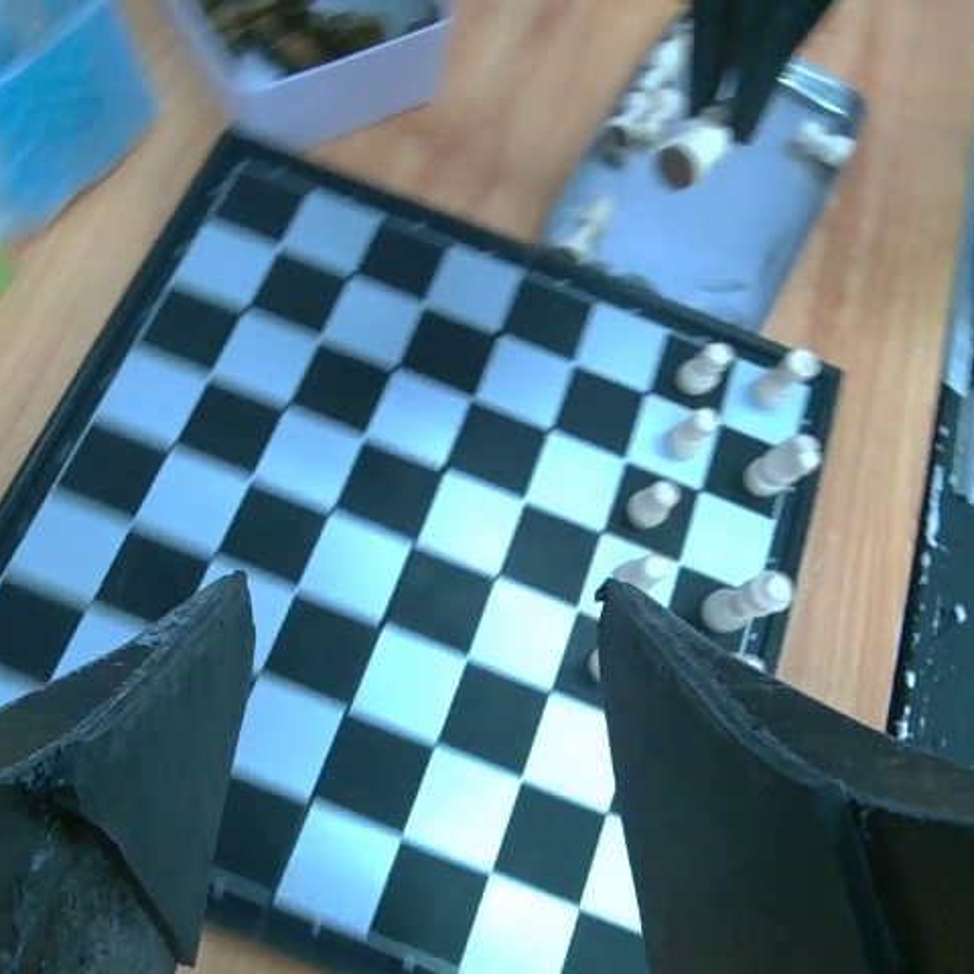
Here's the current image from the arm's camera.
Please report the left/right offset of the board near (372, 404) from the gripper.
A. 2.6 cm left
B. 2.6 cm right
A. 2.6 cm left
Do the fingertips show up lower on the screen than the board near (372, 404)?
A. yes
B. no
A. yes
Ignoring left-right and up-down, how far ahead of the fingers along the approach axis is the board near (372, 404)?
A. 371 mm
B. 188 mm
B. 188 mm
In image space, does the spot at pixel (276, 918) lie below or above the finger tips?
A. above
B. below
B. below
